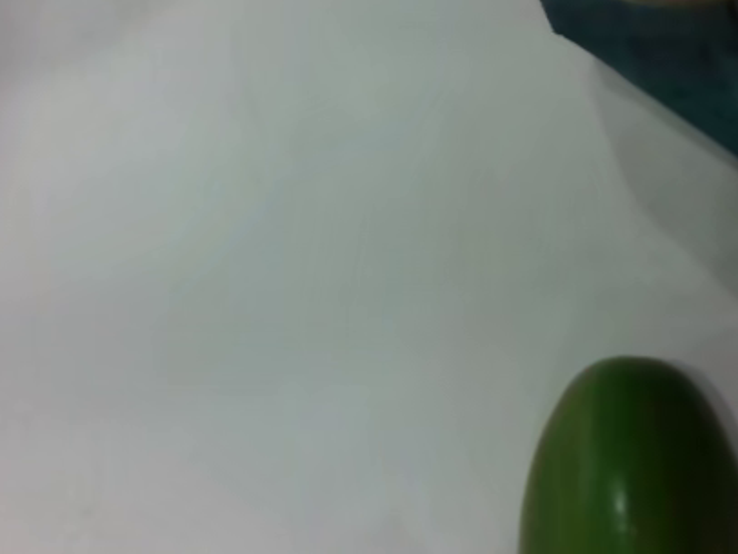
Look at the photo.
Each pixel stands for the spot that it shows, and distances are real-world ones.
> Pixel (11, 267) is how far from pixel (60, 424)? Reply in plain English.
Just about 1.6 inches.
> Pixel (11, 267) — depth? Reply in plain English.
The depth is 10.4 inches.
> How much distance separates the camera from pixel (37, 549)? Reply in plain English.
It's about 9.6 inches away.
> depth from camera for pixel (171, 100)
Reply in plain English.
Its depth is about 10.5 inches.
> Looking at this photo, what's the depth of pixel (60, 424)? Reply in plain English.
Maybe 9.8 inches.
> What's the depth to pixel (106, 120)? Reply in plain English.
Roughly 10.6 inches from the viewpoint.
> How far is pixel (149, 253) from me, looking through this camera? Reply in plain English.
It's 10.1 inches away.
